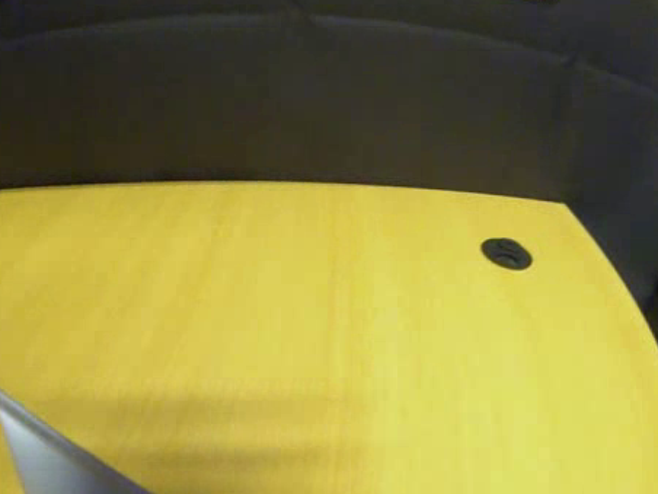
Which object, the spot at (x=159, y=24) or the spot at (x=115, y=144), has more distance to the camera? the spot at (x=115, y=144)
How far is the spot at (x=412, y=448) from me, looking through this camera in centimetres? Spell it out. twenty-seven centimetres
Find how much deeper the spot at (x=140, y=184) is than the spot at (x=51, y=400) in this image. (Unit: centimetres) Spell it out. thirty-two centimetres
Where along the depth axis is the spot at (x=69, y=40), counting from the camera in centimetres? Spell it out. forty-two centimetres
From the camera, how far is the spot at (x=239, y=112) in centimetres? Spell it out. fifty-one centimetres
